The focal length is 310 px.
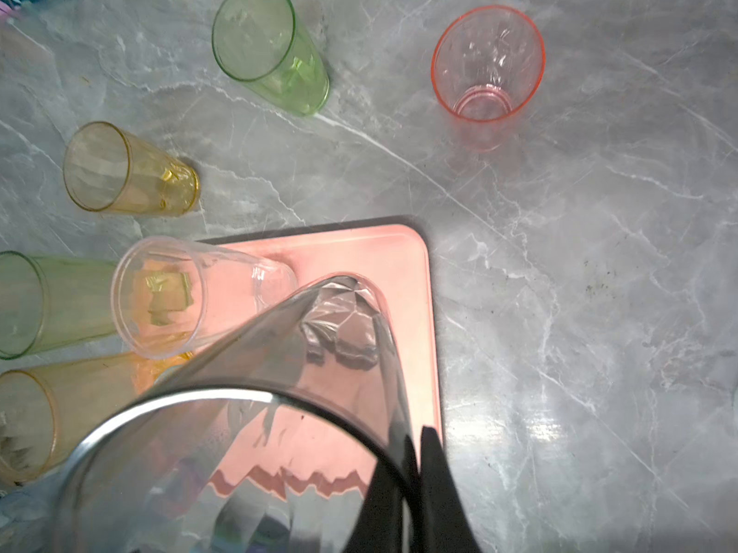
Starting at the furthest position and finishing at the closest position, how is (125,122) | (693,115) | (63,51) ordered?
(63,51)
(125,122)
(693,115)

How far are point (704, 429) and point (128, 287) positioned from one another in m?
0.49

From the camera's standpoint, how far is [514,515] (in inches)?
11.70

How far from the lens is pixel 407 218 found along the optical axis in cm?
33.1

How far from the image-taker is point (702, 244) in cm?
24.3

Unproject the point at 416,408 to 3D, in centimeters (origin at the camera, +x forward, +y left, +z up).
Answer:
(32.4, -5.2, -13.0)

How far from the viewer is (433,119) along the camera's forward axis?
322 millimetres

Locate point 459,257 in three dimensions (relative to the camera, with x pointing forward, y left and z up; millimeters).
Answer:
(313, -96, 19)

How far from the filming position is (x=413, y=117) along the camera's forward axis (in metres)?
0.33

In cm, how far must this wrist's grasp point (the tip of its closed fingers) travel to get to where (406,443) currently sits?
1.1

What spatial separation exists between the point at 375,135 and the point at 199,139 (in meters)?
0.23

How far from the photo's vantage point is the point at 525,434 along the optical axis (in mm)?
293

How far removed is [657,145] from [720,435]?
0.25 meters

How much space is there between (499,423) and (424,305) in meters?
0.13

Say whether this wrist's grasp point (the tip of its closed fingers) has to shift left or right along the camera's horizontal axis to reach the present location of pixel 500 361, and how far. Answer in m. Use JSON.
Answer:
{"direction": "right", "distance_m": 0.122}

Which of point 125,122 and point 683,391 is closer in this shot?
point 683,391

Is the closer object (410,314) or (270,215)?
(410,314)

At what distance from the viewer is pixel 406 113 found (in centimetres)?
33.1

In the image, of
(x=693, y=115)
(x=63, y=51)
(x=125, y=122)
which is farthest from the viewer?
(x=63, y=51)

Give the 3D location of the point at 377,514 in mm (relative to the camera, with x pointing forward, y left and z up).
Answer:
(64, -2, -45)

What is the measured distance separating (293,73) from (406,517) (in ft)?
1.06

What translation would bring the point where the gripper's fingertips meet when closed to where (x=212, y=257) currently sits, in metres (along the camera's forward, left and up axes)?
(0.161, 0.130, 0.062)

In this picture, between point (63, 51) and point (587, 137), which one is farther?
point (63, 51)

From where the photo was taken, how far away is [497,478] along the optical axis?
11.89 inches

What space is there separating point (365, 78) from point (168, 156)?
0.24 m

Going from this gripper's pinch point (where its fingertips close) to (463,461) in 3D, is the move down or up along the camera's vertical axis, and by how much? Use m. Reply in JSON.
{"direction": "down", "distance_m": 0.130}

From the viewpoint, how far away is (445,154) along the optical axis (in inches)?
12.49
